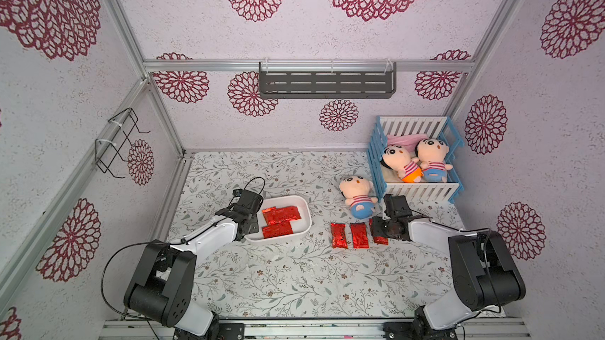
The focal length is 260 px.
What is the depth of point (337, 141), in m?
1.270
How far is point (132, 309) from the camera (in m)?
0.454
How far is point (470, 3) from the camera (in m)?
0.821
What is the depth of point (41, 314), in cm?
59.1
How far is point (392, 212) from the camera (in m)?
0.793
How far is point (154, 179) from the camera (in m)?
1.064
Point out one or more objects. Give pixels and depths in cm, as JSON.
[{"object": "aluminium base rail", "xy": [120, 338], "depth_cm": 76.5}, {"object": "plush doll orange shorts", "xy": [398, 158], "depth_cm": 103.0}, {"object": "pink blanket", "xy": [409, 142], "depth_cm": 111.7}, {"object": "plush doll blue shorts crib", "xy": [431, 153], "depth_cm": 102.0}, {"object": "blue white toy crib", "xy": [412, 158], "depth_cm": 105.3}]
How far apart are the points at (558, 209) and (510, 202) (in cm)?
15.3
